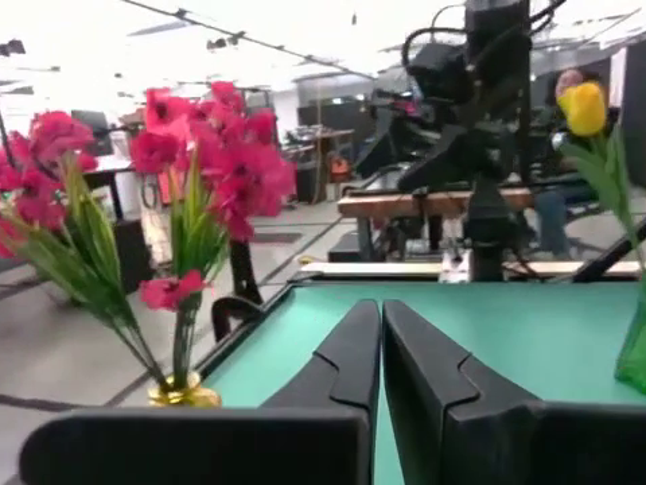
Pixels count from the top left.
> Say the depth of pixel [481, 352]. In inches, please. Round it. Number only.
22
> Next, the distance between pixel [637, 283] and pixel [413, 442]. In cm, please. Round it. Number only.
79
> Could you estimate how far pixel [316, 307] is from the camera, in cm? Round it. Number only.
76
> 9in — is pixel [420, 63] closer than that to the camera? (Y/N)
N
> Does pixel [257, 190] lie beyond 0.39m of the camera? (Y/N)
N
